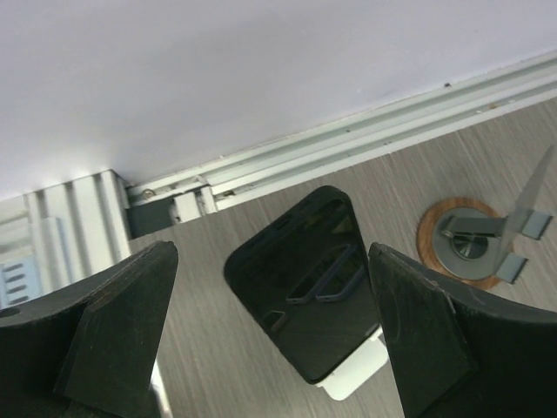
I'd like the distance from the camera to the spot at pixel (x=407, y=353).
Answer: 110 millimetres
Compared to the little wood-based phone stand at (x=470, y=246), how much farther from the lens is the spot at pixel (x=365, y=131)?
Answer: 73 millimetres
The spot at pixel (x=31, y=167) further away than the spot at pixel (x=110, y=99)? True or false?
Answer: True
Find the distance between the table at (x=452, y=156) and the camera.
Answer: 358 millimetres
The spot at pixel (x=260, y=133) — depth?
Answer: 387 millimetres
